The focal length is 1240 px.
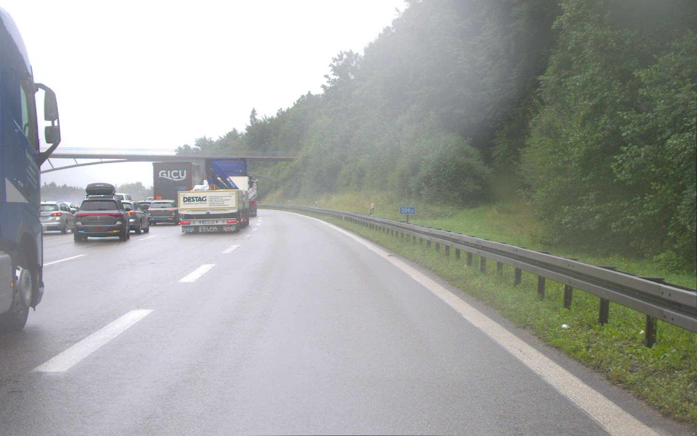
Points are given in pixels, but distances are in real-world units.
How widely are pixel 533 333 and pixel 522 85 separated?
2633 inches

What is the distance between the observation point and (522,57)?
74.7m

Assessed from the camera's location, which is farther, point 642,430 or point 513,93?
point 513,93

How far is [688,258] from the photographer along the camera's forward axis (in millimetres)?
26625

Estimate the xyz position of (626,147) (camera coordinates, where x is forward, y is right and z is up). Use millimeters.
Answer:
(33112, 7449, 1740)

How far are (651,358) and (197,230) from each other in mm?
43835

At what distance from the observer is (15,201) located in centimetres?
1324

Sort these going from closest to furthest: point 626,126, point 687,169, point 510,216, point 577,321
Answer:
point 577,321, point 687,169, point 626,126, point 510,216

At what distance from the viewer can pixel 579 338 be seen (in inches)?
509

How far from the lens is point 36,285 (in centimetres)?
1422

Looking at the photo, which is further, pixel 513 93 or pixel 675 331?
pixel 513 93

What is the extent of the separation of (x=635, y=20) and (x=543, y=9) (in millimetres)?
32040

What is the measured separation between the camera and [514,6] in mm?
70859

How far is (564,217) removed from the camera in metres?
40.7

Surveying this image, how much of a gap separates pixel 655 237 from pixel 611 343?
22.5 meters

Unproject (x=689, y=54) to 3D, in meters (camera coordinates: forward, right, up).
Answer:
(28.43, 7.86, 3.60)

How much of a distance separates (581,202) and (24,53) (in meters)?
30.3

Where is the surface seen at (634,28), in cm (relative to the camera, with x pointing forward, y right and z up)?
(3216, 746, 475)

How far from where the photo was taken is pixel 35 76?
1438 centimetres

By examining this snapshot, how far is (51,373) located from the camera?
423 inches

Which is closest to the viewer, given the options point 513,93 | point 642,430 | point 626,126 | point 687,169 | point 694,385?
point 642,430

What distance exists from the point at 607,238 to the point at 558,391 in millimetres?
27453

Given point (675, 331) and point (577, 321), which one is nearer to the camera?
point (675, 331)
